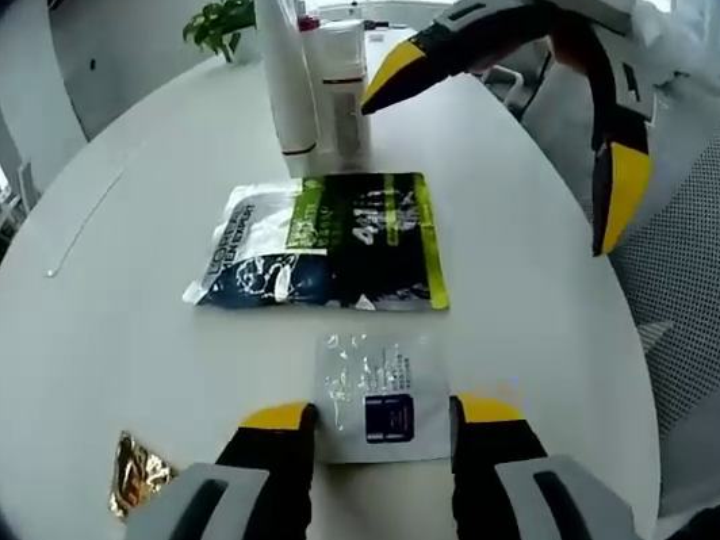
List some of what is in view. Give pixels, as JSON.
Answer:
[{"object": "clear flat sachet", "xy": [380, 379]}]

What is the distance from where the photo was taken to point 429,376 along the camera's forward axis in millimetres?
130

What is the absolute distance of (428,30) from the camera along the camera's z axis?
4.59 inches

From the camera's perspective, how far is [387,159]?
240mm

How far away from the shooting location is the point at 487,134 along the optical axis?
10.43 inches

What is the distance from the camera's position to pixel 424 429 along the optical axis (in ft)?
0.377

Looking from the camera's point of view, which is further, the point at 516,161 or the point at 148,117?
the point at 148,117

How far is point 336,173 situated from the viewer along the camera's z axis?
0.727ft

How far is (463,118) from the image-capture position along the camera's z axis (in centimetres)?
29.0

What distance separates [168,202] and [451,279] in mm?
270

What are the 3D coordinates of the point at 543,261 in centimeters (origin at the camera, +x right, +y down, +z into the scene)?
(12.2, -0.5, 16.3)

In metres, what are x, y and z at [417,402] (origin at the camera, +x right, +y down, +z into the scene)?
(0.027, 0.063, 0.123)

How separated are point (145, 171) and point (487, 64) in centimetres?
41.2

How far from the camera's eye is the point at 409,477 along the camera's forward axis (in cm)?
10.2

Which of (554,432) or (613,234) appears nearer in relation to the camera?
(613,234)

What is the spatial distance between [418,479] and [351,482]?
3.0cm

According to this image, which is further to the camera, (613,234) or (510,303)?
(510,303)

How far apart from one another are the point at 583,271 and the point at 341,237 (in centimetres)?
17.1
